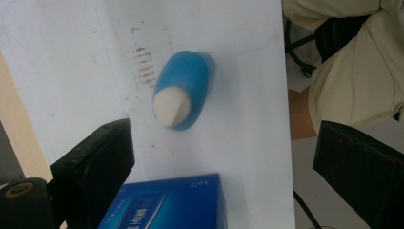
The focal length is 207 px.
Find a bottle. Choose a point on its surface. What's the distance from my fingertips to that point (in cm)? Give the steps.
Where the fingertips would meet: at (221, 126), depth ≈ 11.2 cm
Bottle: at (183, 96), depth ≈ 18.6 cm
Ahead = object depth - fingertip depth = 18.6 - 11.2 = 7.4 cm
Right of the fingertips ≈ -2.7 cm
Down from the fingertips ≈ -2.3 cm
Straight-line distance = sqrt(ahead^2 + right^2 + down^2) = sqrt(7.4^2 + (-2.7)^2 + (-2.3)^2) = 8.2 cm
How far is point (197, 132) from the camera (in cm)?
39.0
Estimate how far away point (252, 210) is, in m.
0.427
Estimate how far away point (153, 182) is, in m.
0.419
